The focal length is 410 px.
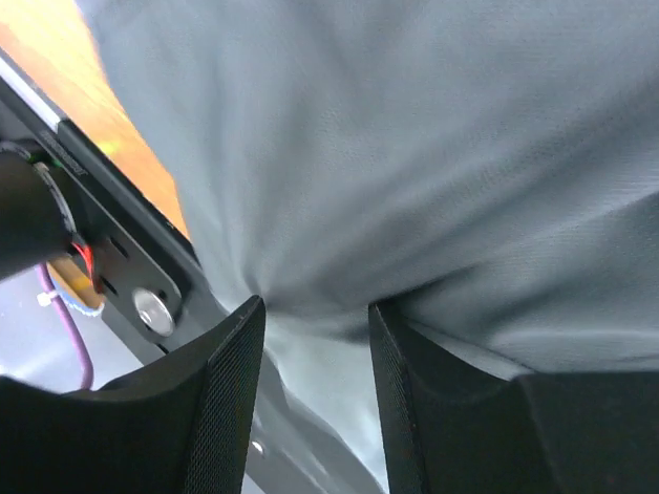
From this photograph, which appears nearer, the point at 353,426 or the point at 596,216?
the point at 596,216

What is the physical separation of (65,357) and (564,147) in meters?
0.411

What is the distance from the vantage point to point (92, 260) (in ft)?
0.793

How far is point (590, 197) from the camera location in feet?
0.301

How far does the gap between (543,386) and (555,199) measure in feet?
0.247

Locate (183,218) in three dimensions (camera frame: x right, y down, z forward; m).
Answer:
(-0.066, -0.013, 0.187)

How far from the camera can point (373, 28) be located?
0.328 ft

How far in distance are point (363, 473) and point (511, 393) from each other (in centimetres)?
18.9

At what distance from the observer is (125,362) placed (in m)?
0.304

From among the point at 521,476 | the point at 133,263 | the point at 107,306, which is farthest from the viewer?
the point at 107,306

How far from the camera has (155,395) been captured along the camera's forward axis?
6.2 cm

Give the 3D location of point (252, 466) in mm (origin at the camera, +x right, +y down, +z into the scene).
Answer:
(-50, 142, 265)

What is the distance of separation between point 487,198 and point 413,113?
0.028 meters

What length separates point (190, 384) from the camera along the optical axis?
0.074 m

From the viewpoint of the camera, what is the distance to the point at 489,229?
0.346ft

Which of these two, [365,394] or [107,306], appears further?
[107,306]

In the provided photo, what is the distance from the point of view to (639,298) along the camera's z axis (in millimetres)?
94

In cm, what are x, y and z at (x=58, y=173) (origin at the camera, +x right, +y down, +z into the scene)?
(-14.3, -3.9, 21.5)

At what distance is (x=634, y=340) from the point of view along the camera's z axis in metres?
0.098

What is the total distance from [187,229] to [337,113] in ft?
0.333

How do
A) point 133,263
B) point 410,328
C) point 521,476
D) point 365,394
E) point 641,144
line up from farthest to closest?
1. point 133,263
2. point 365,394
3. point 410,328
4. point 641,144
5. point 521,476

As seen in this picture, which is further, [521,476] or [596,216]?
[596,216]

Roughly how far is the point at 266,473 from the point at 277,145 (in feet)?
0.715
